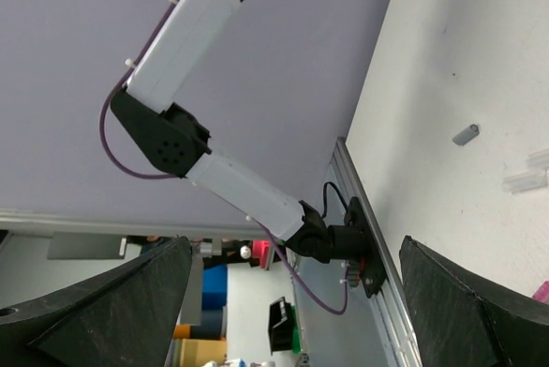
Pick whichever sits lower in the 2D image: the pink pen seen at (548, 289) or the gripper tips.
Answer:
the pink pen seen at (548, 289)
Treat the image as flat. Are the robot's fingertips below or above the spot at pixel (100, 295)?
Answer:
above
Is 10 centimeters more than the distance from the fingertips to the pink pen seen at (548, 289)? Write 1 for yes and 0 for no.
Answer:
0
